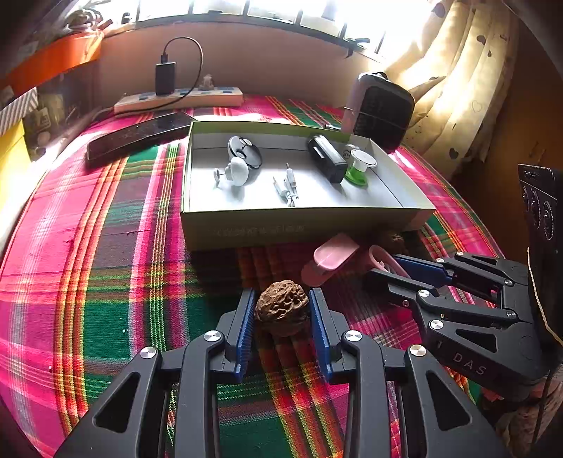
In this image, the depth of the spot at column 205, row 80 is roughly 0.324 m.
Looking at the spot at column 238, row 333 and the spot at column 209, row 123, what sits nearer the lens is the spot at column 238, row 333.
The spot at column 359, row 384 has a depth from the camera of 0.053 m.
In this photo, of the spot at column 254, row 423 and the spot at column 274, row 180, the more distant one is the spot at column 274, row 180.
The spot at column 400, row 383 sits 0.060 m from the camera.
